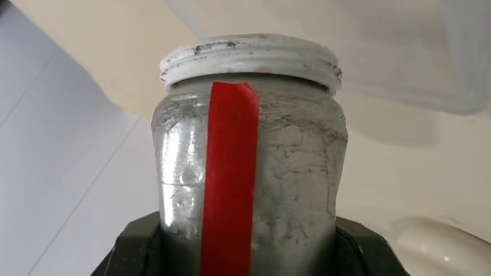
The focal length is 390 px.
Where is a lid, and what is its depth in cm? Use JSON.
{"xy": [270, 54], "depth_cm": 7.3}
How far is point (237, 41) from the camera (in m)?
0.075
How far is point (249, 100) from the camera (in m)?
0.071
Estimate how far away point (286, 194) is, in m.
0.072
